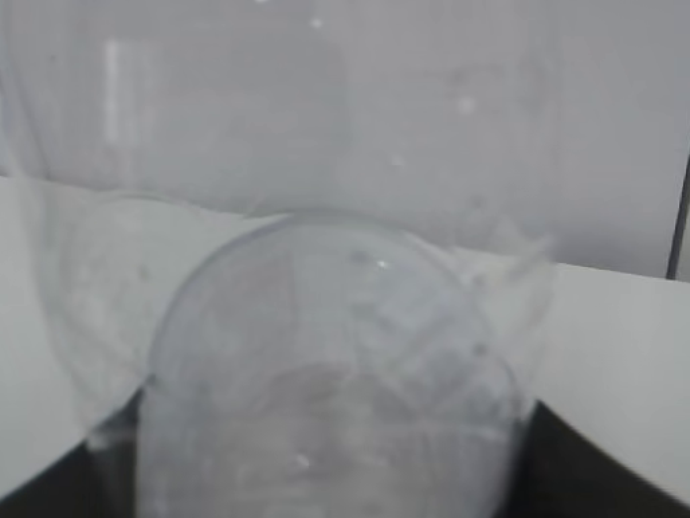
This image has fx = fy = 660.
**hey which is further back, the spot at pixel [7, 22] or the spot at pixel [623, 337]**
the spot at pixel [7, 22]

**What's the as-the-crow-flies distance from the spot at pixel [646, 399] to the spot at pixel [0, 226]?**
37.4 centimetres

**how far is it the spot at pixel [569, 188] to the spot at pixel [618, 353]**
9.0 centimetres

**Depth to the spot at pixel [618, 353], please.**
25.8 centimetres

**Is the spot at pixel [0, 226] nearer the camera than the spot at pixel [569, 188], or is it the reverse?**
the spot at pixel [569, 188]

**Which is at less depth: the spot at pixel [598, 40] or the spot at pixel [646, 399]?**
the spot at pixel [646, 399]

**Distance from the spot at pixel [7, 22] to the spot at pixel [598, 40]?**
33.9 centimetres

